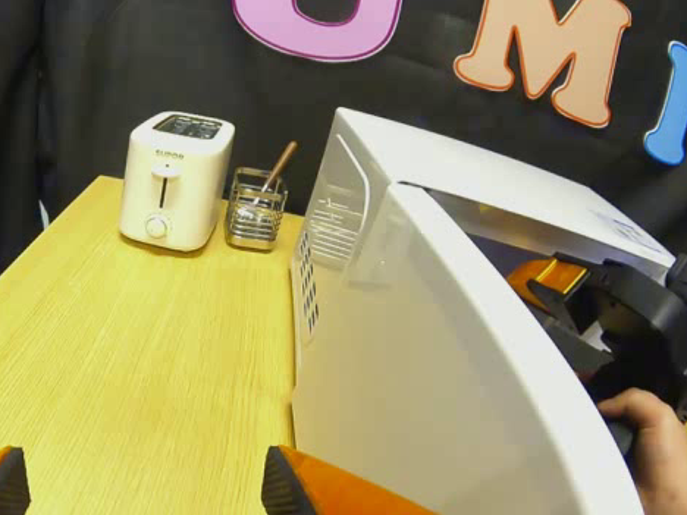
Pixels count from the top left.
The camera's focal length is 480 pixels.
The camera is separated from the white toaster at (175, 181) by fifty-two centimetres.
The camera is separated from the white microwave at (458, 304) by twenty-two centimetres.
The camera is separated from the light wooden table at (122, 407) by thirty-two centimetres.
